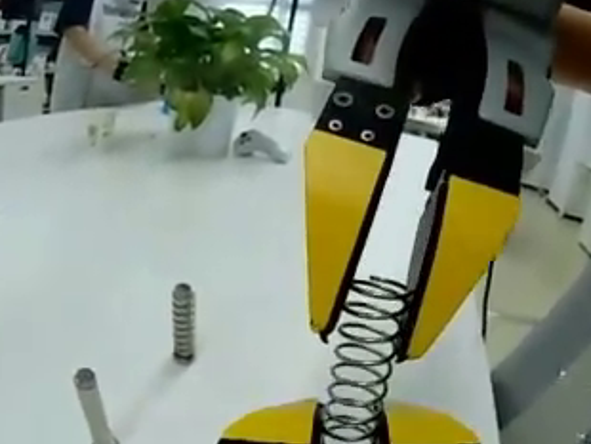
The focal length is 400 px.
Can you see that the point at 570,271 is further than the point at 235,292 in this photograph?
Yes

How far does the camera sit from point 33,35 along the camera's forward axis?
10.065 ft

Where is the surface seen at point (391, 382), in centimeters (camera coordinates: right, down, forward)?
(6.6, 11.5, 26.8)

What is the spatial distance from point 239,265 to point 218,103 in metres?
0.480

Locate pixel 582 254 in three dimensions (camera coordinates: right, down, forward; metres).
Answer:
(2.633, 0.318, 3.052)

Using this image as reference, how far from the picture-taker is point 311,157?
99 millimetres

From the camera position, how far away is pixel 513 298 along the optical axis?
2.181 m

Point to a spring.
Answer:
[357, 370]

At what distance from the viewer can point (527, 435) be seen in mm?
238

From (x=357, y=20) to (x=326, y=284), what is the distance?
88 mm

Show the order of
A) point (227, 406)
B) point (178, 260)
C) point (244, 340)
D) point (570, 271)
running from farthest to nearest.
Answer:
point (570, 271) → point (178, 260) → point (244, 340) → point (227, 406)

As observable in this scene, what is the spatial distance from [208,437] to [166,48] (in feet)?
2.361

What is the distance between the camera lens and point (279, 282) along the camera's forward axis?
38.6 cm

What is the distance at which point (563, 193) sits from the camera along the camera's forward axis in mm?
4058

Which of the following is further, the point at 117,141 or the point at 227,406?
the point at 117,141

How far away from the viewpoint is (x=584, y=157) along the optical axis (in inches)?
153.26

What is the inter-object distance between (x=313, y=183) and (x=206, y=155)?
0.761 m

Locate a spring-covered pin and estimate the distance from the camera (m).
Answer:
(185, 321), 0.252 m

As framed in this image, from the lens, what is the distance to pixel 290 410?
9.5 centimetres
